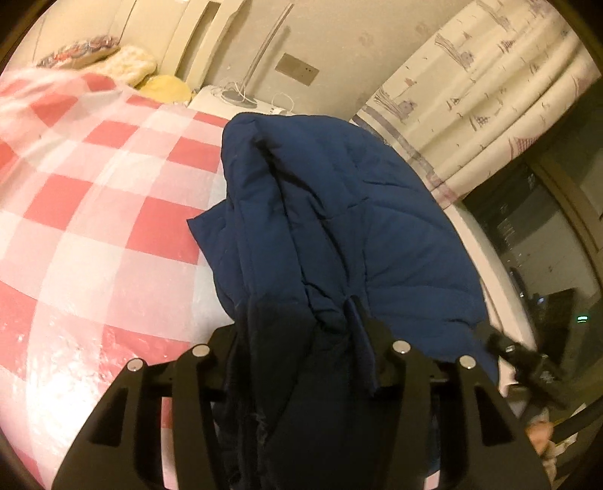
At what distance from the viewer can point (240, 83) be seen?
0.77m

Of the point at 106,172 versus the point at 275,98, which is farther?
the point at 275,98

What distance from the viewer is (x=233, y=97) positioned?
2.361 feet

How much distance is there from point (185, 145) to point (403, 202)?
232 millimetres

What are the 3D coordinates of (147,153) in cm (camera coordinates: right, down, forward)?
(-15.6, -9.6, 18.5)

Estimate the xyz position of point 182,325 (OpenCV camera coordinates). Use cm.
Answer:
(-7.3, 4.8, 12.5)

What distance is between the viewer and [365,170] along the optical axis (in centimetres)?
17.6

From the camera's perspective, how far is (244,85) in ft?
2.44

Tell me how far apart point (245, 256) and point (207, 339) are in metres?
0.06

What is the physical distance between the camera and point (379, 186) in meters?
0.17

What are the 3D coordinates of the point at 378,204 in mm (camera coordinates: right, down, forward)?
(59, -32, 164)

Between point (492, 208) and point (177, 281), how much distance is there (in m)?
1.18

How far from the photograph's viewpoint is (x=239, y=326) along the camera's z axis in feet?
0.30

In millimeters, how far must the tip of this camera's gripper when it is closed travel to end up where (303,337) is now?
33

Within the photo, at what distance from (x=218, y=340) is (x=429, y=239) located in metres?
0.16

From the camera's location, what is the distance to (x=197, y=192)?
0.19 m

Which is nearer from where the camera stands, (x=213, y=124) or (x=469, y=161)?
(x=213, y=124)

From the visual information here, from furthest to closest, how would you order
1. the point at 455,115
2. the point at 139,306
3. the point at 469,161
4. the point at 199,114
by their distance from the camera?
the point at 455,115
the point at 469,161
the point at 199,114
the point at 139,306

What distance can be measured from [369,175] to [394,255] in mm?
69

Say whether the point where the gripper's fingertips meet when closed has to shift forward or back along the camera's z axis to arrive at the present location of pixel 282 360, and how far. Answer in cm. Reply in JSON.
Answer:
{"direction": "back", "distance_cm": 4.1}

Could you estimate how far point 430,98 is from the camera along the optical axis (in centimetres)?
62.0

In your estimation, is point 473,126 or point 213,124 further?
point 473,126

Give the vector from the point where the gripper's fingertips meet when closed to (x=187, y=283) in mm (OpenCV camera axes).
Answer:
(-75, -11, 13)

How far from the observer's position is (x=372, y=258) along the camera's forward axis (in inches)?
5.88

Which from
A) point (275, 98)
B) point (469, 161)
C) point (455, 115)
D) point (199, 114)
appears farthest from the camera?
point (275, 98)

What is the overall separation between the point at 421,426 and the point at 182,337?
13.1 centimetres

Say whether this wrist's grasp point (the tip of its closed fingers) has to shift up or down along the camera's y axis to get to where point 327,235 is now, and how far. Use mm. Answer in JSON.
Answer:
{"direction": "up", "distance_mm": 42}
